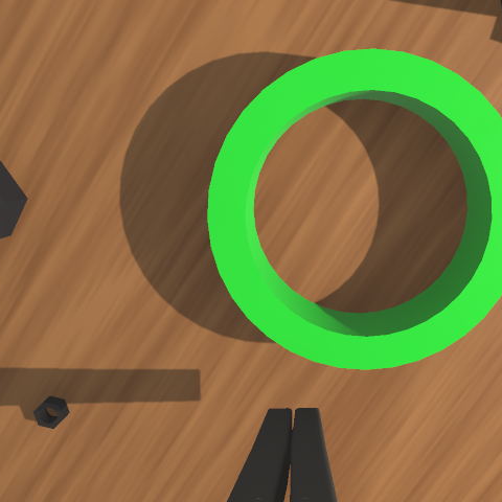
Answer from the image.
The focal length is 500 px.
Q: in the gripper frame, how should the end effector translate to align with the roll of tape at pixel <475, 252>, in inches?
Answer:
right: 2.3; up: 2.1
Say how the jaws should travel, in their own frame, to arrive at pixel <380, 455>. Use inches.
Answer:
right: 1.2; down: 1.2; forward: 1.3
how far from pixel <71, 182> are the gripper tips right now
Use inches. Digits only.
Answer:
4.4
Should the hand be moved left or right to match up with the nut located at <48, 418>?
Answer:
left
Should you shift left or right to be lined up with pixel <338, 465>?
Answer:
right
